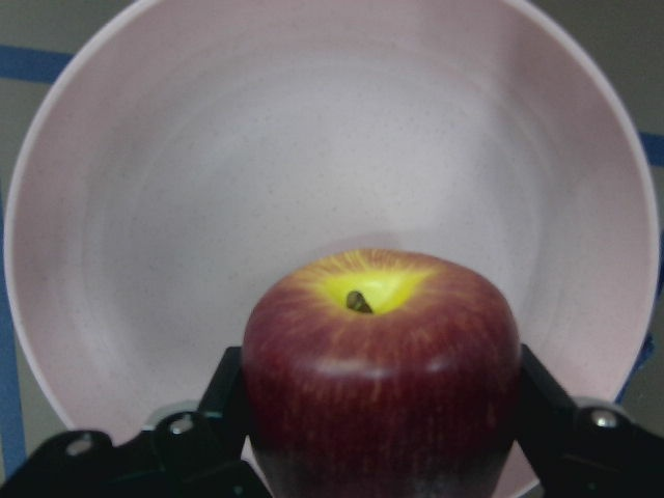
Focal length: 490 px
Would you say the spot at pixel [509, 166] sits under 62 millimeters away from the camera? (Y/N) N
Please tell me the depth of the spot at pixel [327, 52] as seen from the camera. Approx. 142 millimeters
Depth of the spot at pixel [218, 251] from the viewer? Approx. 167 millimeters
